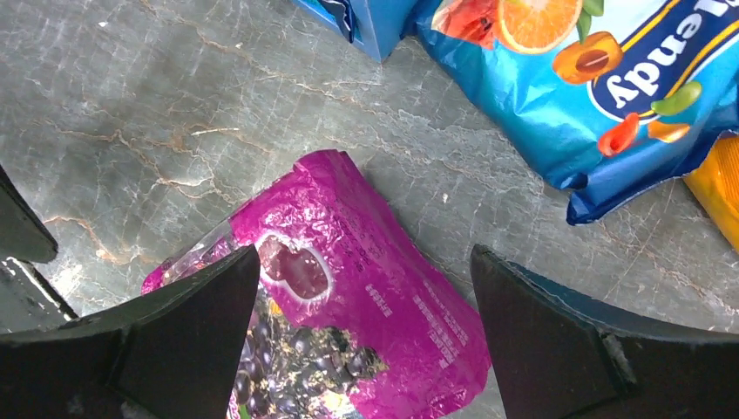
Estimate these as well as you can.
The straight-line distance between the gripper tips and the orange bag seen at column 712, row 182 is 170 millimetres.
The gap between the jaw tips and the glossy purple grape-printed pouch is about 46 millimetres.
